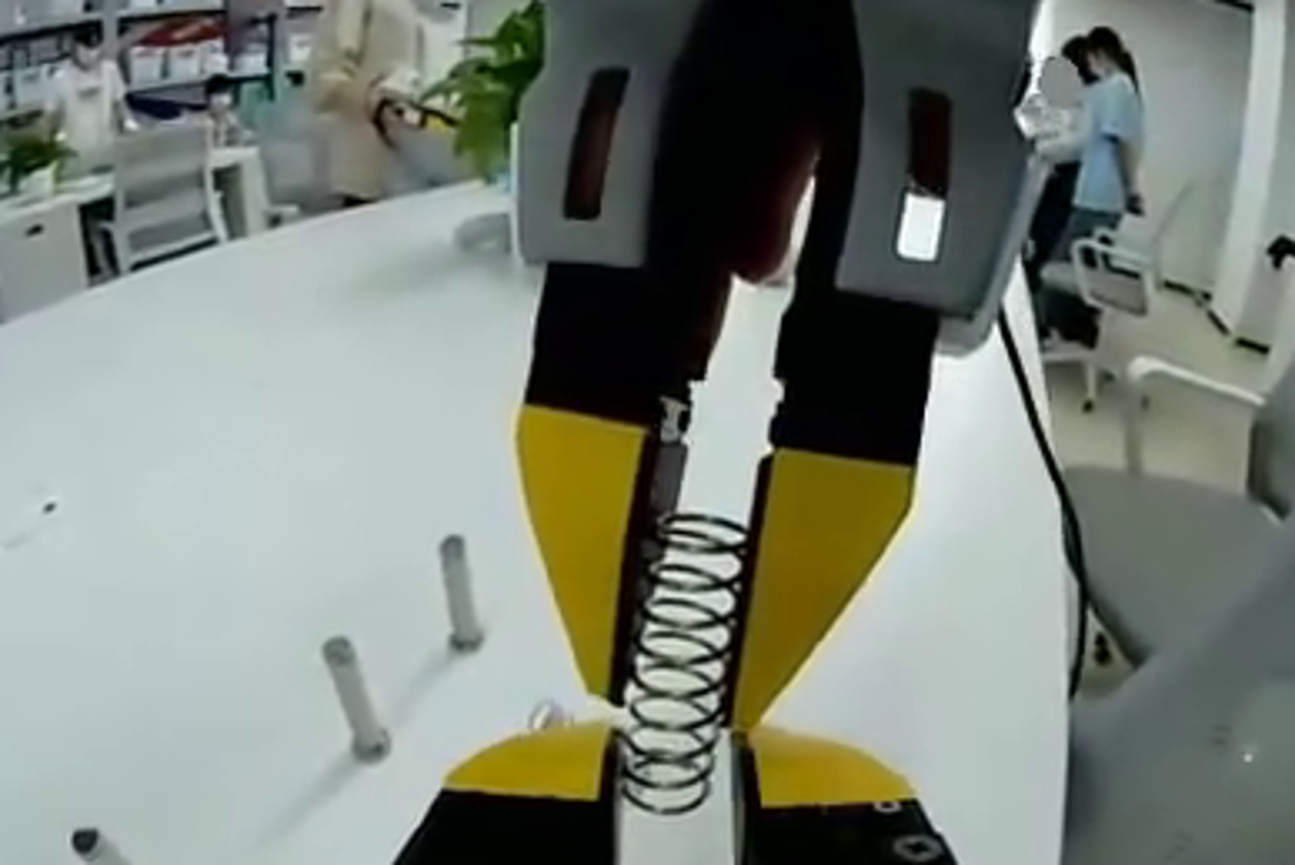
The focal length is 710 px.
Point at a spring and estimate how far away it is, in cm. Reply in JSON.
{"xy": [682, 572], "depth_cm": 10.7}
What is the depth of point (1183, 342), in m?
3.37
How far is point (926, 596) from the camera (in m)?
0.35
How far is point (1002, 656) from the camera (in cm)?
30.8
